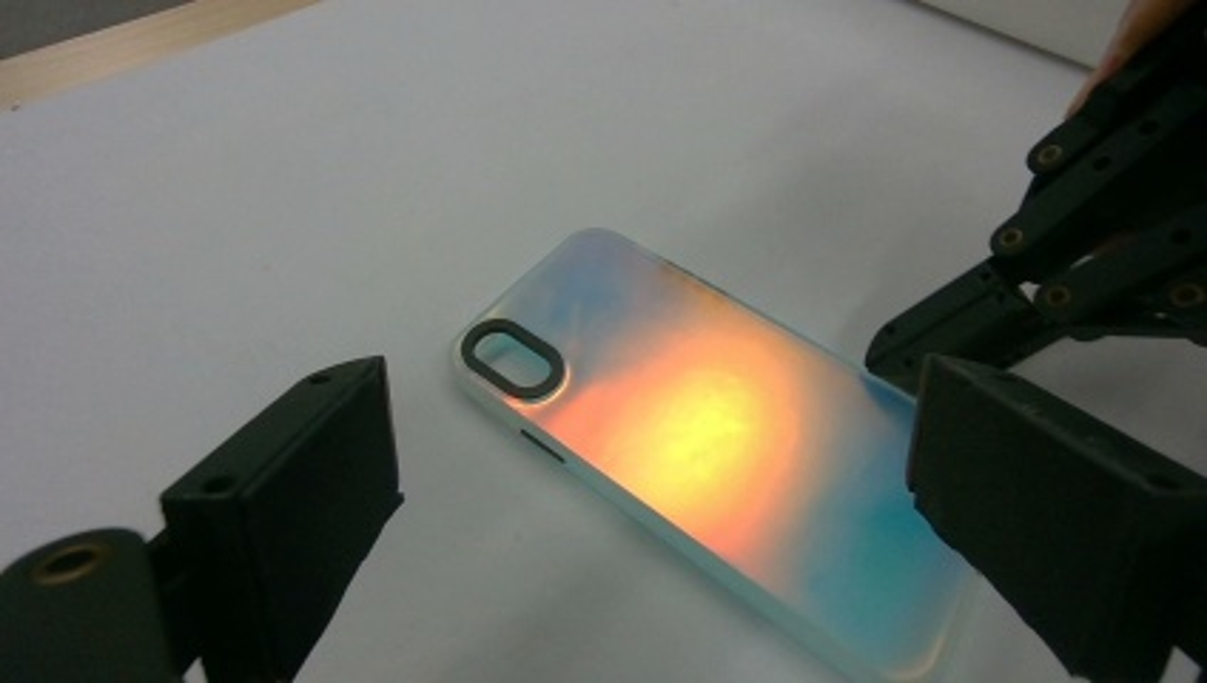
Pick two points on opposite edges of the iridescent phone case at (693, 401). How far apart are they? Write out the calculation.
Physical span ~ 15.4 cm
Edges: (525, 278), (961, 598)
Apparent span = sqrt((961 - 525)**2 + (598 - 278)**2) = 541 px
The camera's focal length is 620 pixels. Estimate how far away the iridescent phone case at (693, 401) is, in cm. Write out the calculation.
Depth = focal length * physical span / apparent span = 620 * 15.4 / 541 = 17.6 cm
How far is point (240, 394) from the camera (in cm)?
18.0
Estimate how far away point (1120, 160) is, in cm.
14.3
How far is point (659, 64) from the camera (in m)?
0.292
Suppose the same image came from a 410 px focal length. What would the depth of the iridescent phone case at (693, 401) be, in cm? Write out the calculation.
Depth = focal length * physical span / apparent span = 410 * 15.4 / 541 = 11.7 cm
